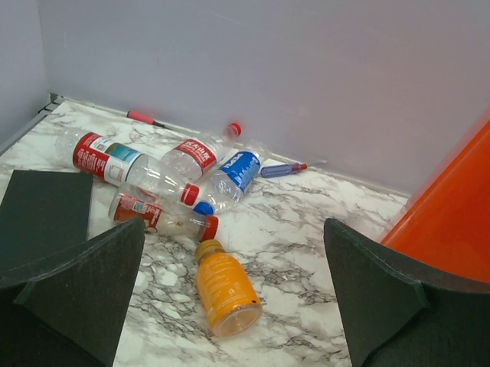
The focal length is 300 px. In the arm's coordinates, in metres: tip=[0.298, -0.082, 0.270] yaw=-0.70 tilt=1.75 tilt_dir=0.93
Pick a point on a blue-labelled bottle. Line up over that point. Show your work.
Blue-labelled bottle: pixel (232, 179)
Going straight down, the gripper lands: below the picture
Error right in the picture ≈ 0.050 m
Error up in the picture ≈ 0.312 m
Picture right, in the arm's axes = (cos(yaw), sin(yaw)) = (cos(-0.70), sin(-0.70)) = (0.765, -0.644)
Picture up, in the arm's axes = (-sin(yaw), cos(yaw)) = (0.644, 0.765)
Move = error right * picture right + error up * picture up = 0.050 * (0.765, -0.644) + 0.312 * (0.644, 0.765) = (0.239, 0.206) m
Target = tip + move = (0.298, -0.082) + (0.239, 0.206) = (0.537, 0.124) m
Distance to move = sqrt(0.239^2 + 0.206^2) = 0.316 m
Lined up to begin with (within 0.02 m)? 0.316 >= 0.02, so no
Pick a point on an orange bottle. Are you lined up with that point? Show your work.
Orange bottle: pixel (230, 301)
Going straight down, the gripper lands: below the picture
Error right in the picture ≈ 0.052 m
Error up in the picture ≈ 0.071 m
Picture right, in the arm's axes = (cos(yaw), sin(yaw)) = (cos(-0.70), sin(-0.70)) = (0.765, -0.644)
Picture up, in the arm's axes = (-sin(yaw), cos(yaw)) = (0.644, 0.765)
Move = error right * picture right + error up * picture up = 0.052 * (0.765, -0.644) + 0.071 * (0.644, 0.765) = (0.086, 0.021) m
Target = tip + move = (0.298, -0.082) + (0.086, 0.021) = (0.384, -0.061) m
Distance to move = sqrt(0.086^2 + 0.021^2) = 0.089 m
Lined up (within 0.02 m)? 0.089 >= 0.02, so no
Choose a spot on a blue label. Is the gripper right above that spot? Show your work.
Blue label: pixel (242, 167)
Going straight down, the gripper lands: below the picture
Error right in the picture ≈ 0.065 m
Error up in the picture ≈ 0.339 m
Picture right, in the arm's axes = (cos(yaw), sin(yaw)) = (cos(-0.70), sin(-0.70)) = (0.765, -0.644)
Picture up, in the arm's axes = (-sin(yaw), cos(yaw)) = (0.644, 0.765)
Move = error right * picture right + error up * picture up = 0.065 * (0.765, -0.644) + 0.339 * (0.644, 0.765) = (0.268, 0.217) m
Target = tip + move = (0.298, -0.082) + (0.268, 0.217) = (0.566, 0.135) m
Distance to move = sqrt(0.268^2 + 0.217^2) = 0.345 m
Lined up (within 0.02 m)? 0.345 >= 0.02, so no
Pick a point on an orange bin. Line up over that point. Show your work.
Orange bin: pixel (442, 229)
Going straight down, the gripper lands: below the picture
Error right in the picture ≈ 0.245 m
Error up in the picture ≈ 0.112 m
Picture right, in the arm's axes = (cos(yaw), sin(yaw)) = (cos(-0.70), sin(-0.70)) = (0.765, -0.644)
Picture up, in the arm's axes = (-sin(yaw), cos(yaw)) = (0.644, 0.765)
Move = error right * picture right + error up * picture up = 0.245 * (0.765, -0.644) + 0.112 * (0.644, 0.765) = (0.260, -0.072) m
Target = tip + move = (0.298, -0.082) + (0.260, -0.072) = (0.558, -0.154) m
Distance to move = sqrt(0.260^2 + (-0.072)^2) = 0.270 m
Lined up to begin with (within 0.02 m)? 0.270 >= 0.02, so no
